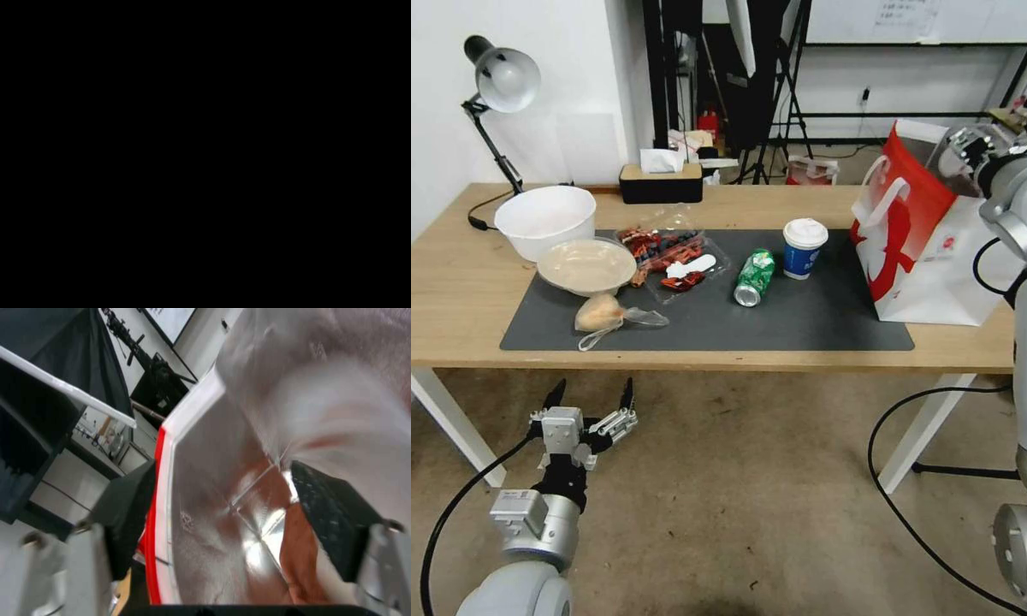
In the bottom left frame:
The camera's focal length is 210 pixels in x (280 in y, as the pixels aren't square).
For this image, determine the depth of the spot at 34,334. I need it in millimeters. About 867 mm.
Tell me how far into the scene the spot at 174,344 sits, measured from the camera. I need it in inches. 86.5 in, roughly.
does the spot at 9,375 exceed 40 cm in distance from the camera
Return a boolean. True
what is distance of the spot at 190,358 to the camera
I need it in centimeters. 248.1 cm or so.
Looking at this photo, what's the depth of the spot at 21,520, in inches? 26.4 in or so.
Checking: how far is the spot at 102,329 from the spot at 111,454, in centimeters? Best guess: 82.6 cm.
